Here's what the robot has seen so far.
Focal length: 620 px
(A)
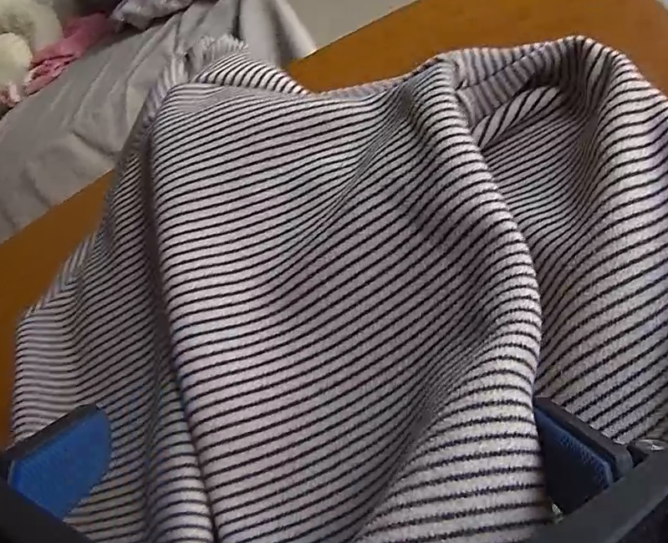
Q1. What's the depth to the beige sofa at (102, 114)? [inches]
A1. It's 42.0 in away.

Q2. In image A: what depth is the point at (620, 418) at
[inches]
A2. The point at (620, 418) sits about 4.9 in away.

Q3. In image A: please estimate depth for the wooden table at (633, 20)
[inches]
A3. I'd say 9.5 in.

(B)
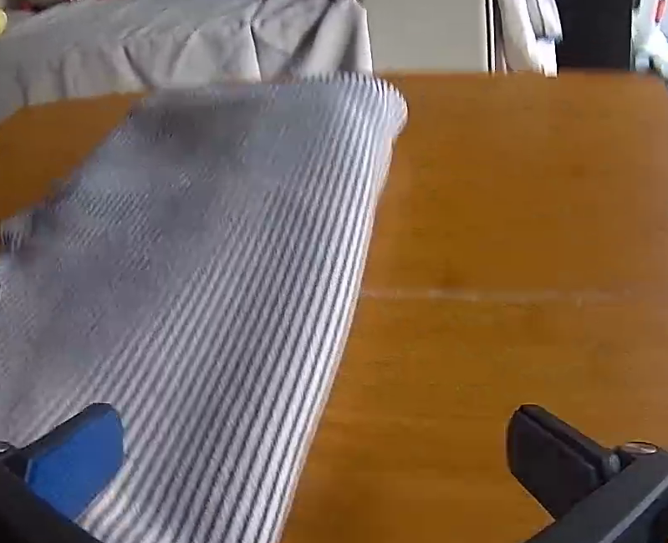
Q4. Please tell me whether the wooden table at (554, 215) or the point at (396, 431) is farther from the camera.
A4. The wooden table at (554, 215).

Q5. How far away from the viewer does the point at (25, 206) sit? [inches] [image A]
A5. Roughly 47.8 in from the viewpoint.

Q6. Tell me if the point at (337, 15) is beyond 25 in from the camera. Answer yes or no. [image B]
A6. yes

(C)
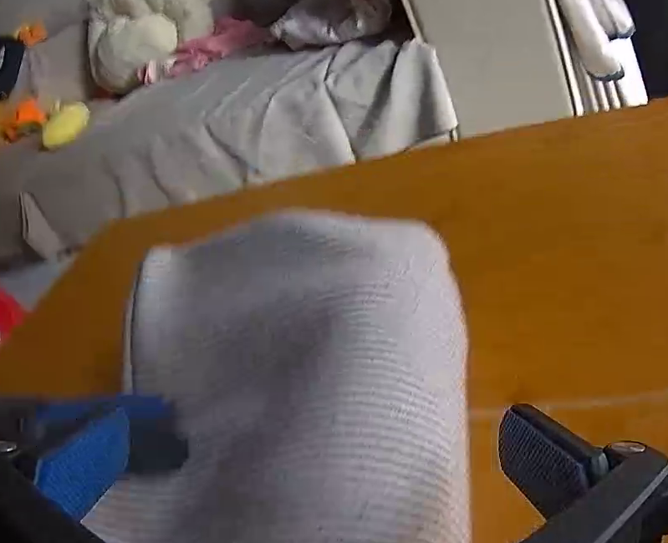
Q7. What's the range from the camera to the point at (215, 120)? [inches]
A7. I'd say 47.2 in.

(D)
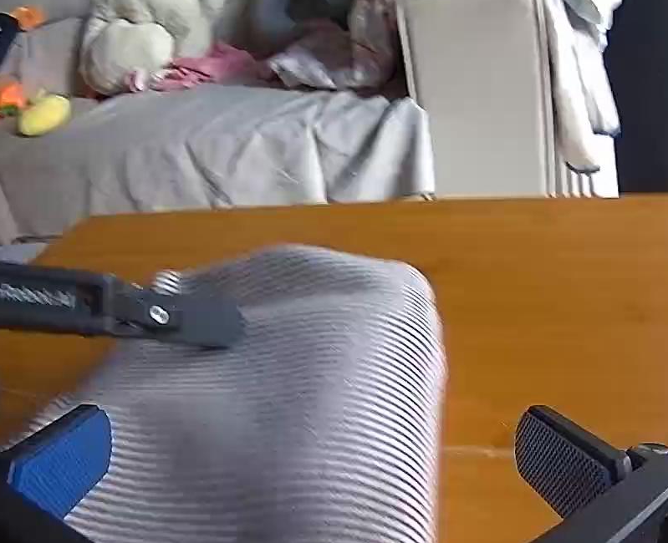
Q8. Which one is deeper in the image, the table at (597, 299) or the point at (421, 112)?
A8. Probably the point at (421, 112).

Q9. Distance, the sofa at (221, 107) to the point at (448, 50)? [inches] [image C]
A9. Somewhere around 18.6 in.

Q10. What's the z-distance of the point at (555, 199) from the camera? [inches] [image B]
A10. Its depth is about 12.0 in.

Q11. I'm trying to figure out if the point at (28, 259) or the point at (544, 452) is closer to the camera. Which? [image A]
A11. The point at (544, 452) is nearer.

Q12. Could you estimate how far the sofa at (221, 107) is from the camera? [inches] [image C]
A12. 47.6 in from the camera.

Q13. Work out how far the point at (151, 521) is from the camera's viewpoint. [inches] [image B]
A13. Somewhere near 6.2 in.

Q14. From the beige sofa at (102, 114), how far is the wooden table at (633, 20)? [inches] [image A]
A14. Roughly 39.9 in in a straight line.

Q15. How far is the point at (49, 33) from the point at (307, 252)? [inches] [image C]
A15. I get 91.1 in.

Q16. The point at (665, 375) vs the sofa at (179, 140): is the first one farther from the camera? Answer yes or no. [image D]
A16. no

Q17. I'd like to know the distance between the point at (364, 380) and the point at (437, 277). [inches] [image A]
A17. About 1.2 in, straight-line.

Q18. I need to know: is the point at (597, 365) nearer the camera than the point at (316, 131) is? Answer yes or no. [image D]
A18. yes

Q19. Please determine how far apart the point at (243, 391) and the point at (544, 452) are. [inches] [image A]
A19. 3.0 in

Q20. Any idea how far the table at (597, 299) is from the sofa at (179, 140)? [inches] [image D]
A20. I'd say 41.0 in.

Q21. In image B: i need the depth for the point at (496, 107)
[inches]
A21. I'd estimate 15.8 in.

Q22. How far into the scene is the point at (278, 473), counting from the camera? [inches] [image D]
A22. The depth is 7.1 in.

